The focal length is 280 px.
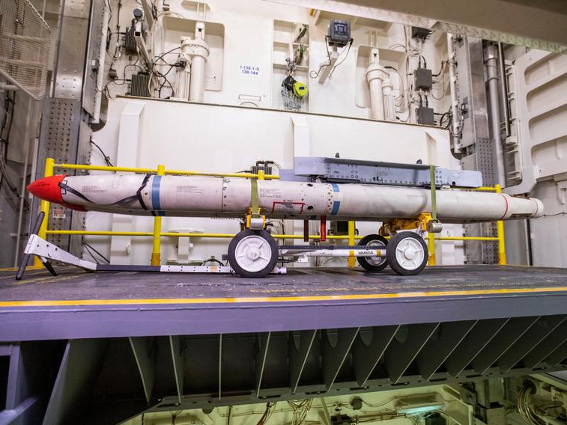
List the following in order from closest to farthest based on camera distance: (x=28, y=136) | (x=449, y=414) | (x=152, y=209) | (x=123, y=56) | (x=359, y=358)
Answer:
(x=359, y=358)
(x=152, y=209)
(x=449, y=414)
(x=28, y=136)
(x=123, y=56)

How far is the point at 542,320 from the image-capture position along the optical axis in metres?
2.07

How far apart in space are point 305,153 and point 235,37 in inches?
120

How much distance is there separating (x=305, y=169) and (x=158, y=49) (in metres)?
4.79

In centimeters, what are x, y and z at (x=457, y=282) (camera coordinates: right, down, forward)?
(131, 53, 210)

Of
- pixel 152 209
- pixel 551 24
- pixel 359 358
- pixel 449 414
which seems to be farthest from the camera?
pixel 449 414

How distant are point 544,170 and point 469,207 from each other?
2774 millimetres

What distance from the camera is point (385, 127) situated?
5133mm

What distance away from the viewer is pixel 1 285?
1.77 meters

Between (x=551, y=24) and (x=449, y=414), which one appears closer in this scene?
(x=551, y=24)

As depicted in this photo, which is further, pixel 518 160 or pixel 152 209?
pixel 518 160

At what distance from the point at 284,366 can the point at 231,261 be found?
91 centimetres

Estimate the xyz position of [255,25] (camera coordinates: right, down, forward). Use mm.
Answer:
(-567, -3779, 5761)

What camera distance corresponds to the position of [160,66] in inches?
221

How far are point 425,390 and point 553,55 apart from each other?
549 cm

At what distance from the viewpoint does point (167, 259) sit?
4.17 meters

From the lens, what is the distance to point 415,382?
2.04 meters

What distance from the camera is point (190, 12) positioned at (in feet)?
18.4

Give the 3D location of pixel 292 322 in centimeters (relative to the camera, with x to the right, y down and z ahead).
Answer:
(5, 55, 143)

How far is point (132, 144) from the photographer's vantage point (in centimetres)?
420

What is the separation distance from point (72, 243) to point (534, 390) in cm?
574

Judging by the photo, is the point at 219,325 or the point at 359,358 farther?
the point at 359,358

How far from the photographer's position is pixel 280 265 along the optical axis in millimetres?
3140
